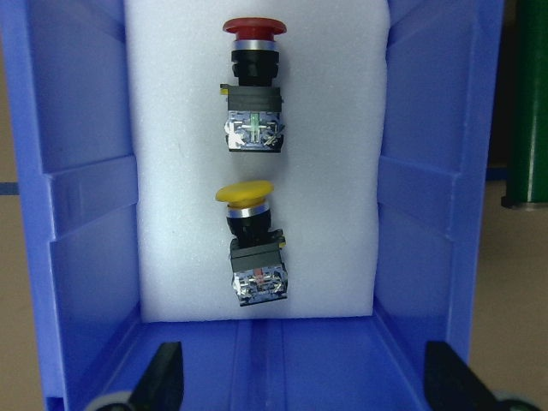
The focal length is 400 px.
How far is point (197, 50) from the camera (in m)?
0.262
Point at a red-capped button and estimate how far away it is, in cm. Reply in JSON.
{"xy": [246, 27], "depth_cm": 23.1}
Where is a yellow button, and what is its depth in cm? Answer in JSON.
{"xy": [246, 194], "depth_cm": 24.8}
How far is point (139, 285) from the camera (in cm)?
28.9
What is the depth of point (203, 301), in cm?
29.3
